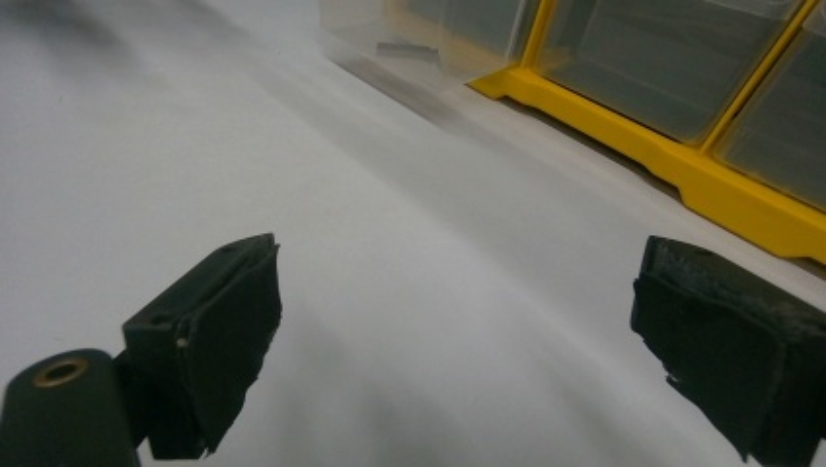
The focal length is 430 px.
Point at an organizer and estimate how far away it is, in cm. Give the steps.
Pixel: (682, 86)
Edge pixels: (544, 71), (750, 71)
Apparent span = 750 - 544 = 206 px
True span ≈ 10.9 cm
Depth = focal length · true span / apparent span = 430 · 10.9 / 206 = 22.8 cm
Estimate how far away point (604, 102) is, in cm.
25.8
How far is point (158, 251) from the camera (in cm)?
16.2
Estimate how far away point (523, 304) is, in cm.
16.7
